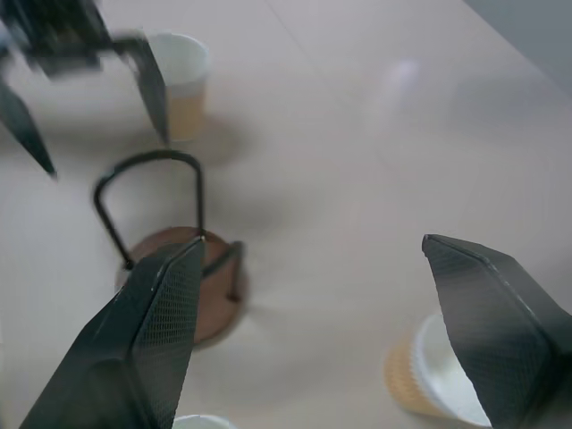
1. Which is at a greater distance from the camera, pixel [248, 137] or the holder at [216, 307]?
pixel [248, 137]
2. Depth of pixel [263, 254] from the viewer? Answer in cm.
31.5
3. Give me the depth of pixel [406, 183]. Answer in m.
0.390
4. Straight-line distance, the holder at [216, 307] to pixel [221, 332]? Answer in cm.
2.0
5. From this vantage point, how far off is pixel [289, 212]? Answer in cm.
34.3
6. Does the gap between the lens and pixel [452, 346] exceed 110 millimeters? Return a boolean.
False
